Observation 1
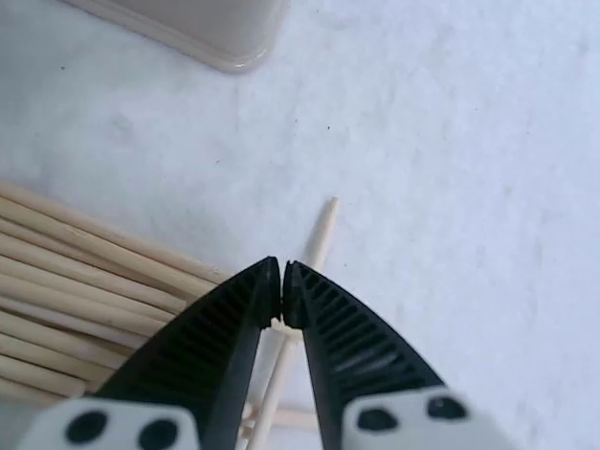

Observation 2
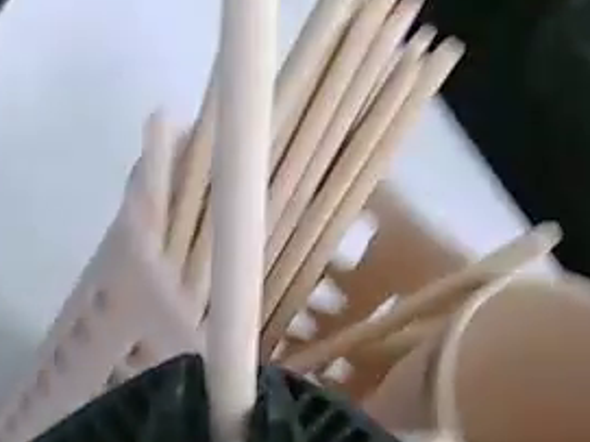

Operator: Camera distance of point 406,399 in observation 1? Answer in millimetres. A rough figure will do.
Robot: 77
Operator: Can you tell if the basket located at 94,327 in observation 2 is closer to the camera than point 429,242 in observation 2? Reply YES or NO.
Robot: YES
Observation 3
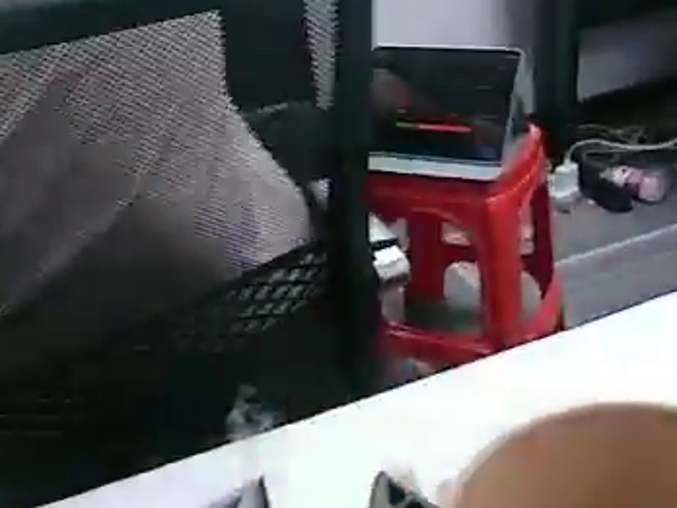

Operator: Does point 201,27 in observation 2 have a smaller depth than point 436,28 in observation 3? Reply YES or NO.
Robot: YES
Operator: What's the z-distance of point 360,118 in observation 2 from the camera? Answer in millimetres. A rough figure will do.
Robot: 245
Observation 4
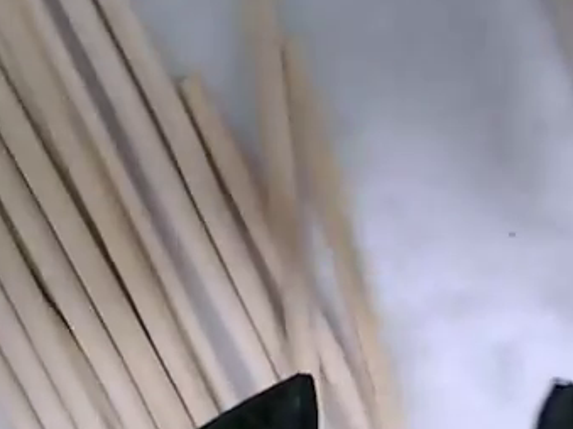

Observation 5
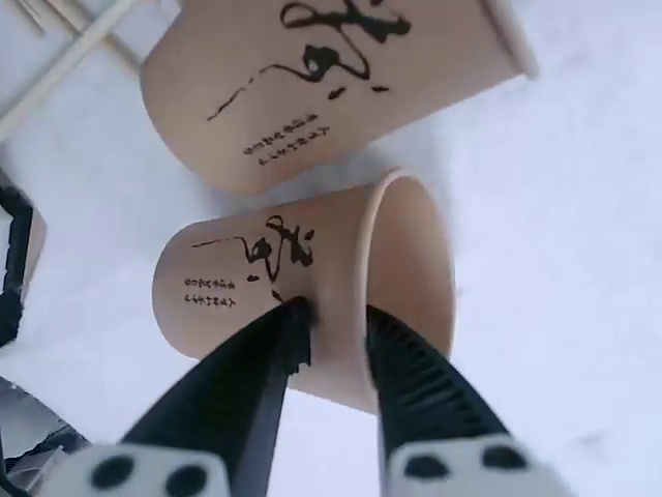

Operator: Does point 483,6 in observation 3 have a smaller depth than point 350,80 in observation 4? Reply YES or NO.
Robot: NO
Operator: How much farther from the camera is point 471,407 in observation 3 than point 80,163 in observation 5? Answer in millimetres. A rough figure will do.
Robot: 245
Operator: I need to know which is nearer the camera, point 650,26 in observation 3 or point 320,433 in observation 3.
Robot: point 320,433 in observation 3
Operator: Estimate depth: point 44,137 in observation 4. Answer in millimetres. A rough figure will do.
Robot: 156
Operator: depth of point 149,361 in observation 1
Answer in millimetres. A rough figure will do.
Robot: 92
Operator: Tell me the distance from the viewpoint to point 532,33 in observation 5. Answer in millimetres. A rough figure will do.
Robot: 149
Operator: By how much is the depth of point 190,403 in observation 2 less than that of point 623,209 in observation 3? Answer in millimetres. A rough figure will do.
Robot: 1805
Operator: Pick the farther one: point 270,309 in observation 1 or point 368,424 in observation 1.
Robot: point 270,309 in observation 1
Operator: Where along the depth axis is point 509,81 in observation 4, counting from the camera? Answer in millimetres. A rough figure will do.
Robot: 151
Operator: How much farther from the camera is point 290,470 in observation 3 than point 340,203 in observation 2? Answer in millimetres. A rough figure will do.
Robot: 189
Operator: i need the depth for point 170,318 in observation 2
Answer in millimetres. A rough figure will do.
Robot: 197
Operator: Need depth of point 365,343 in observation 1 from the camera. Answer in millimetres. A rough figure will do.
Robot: 96
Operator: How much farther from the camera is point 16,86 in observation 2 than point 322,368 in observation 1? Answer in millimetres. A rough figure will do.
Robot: 306
